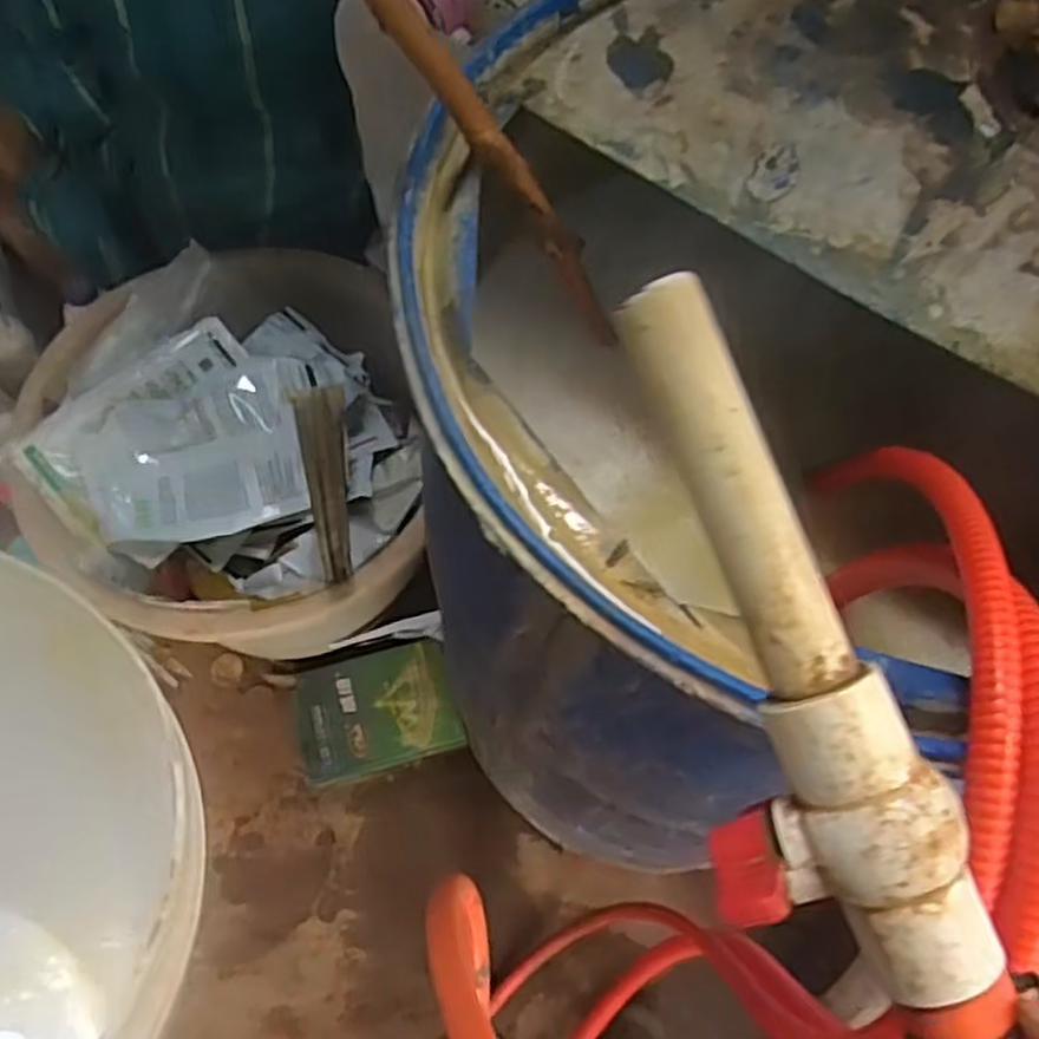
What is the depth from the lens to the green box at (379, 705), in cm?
123.3
